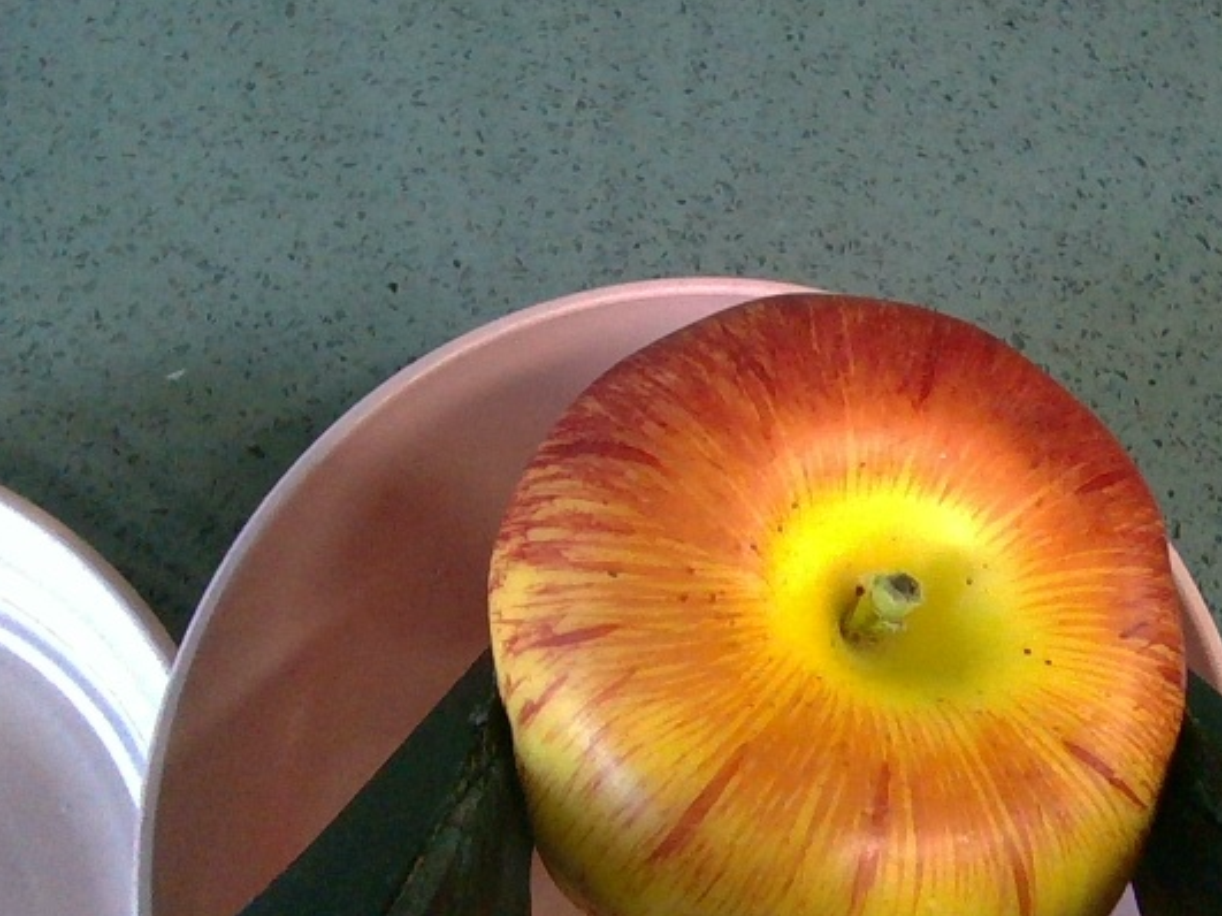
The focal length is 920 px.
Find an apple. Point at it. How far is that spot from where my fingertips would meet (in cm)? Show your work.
Where the fingertips would meet: pixel (800, 646), depth ≈ 10.2 cm
Apple: pixel (836, 617), depth ≈ 7.9 cm
Forward = object depth − fingertip depth = 7.9 − 10.2 = -2.3 cm
Right of the fingertips ≈ 0.1 cm
Down from the fingertips ≈ -0.7 cm
Straight-line distance = √(forward² + right² + down²) = √((-2.3)² + 0.1² + (-0.7)²) = 2.4 cm
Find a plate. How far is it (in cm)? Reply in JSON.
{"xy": [339, 617], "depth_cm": 12.3}
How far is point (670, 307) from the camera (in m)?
0.136
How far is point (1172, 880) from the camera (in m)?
0.081
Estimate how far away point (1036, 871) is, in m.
0.070
